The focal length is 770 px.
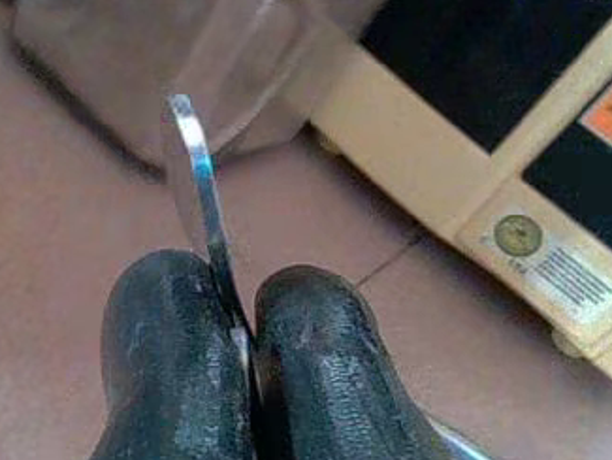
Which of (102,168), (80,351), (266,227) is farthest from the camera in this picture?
(266,227)

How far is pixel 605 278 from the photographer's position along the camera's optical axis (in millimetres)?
340

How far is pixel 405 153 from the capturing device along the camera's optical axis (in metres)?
0.359

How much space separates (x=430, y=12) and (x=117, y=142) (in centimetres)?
14.4

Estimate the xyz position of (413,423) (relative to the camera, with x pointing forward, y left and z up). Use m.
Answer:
(0.069, -0.009, -0.017)

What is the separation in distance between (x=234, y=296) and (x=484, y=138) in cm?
26.9

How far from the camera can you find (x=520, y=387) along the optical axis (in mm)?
349

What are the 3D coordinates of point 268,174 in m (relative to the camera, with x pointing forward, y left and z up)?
(0.356, 0.018, 0.026)

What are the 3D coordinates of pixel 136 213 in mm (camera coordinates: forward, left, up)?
(285, 65, 6)

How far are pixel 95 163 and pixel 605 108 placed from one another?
20.3 centimetres

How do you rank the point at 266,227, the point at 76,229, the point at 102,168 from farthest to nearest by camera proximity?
1. the point at 266,227
2. the point at 102,168
3. the point at 76,229

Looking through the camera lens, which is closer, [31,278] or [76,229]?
[31,278]

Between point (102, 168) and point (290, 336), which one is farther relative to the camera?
point (102, 168)

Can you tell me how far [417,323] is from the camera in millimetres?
339

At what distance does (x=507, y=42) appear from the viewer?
32.7 centimetres

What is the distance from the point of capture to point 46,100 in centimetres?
30.2

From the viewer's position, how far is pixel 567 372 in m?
0.382

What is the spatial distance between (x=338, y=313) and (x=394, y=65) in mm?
282

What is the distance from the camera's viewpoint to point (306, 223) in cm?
34.7

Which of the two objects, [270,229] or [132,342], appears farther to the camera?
[270,229]

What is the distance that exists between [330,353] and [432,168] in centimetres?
28.8

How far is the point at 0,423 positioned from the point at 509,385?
23.0 cm

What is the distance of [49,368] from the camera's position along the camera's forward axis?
0.694 feet
